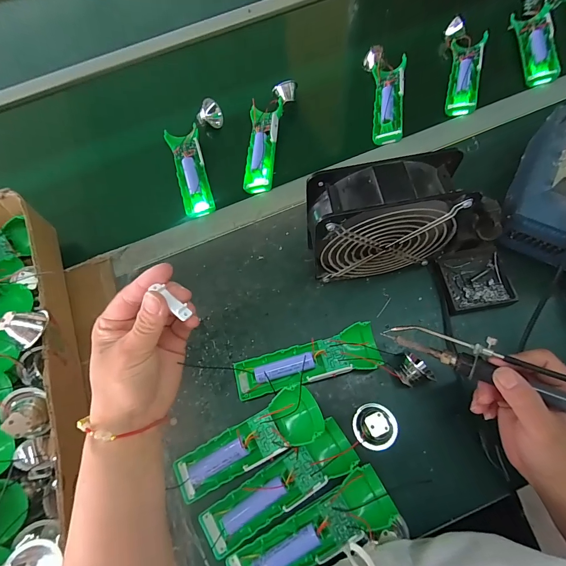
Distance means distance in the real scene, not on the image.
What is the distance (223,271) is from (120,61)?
1.678 feet

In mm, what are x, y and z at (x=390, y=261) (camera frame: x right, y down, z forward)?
(122, -24, 378)

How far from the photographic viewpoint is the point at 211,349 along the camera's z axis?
1.313 feet

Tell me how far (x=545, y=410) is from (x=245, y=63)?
3.150ft

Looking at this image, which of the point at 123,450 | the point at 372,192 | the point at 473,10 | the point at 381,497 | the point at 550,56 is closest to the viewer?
the point at 123,450

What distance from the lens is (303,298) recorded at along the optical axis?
415 mm

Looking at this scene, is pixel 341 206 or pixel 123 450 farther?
pixel 341 206

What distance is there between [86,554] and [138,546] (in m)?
0.031

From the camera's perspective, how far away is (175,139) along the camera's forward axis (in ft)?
1.607

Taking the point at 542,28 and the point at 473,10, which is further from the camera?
the point at 473,10

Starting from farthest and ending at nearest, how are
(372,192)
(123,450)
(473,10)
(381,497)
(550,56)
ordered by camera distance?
(473,10), (550,56), (381,497), (372,192), (123,450)

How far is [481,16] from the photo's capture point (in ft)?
2.084

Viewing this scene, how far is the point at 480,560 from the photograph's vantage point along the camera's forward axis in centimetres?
23.2

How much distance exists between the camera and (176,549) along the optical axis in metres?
0.326

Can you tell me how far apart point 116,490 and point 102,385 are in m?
0.072

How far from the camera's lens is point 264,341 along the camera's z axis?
0.400 metres

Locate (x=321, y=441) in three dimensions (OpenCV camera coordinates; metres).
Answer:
(0.040, 0.167, 0.351)

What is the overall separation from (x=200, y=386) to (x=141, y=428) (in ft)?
0.442

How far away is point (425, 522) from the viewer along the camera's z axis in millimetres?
318

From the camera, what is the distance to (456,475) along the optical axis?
1.078 feet

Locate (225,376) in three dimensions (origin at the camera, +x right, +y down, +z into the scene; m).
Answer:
(-0.067, 0.109, 0.389)

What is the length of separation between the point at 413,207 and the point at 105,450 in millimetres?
306
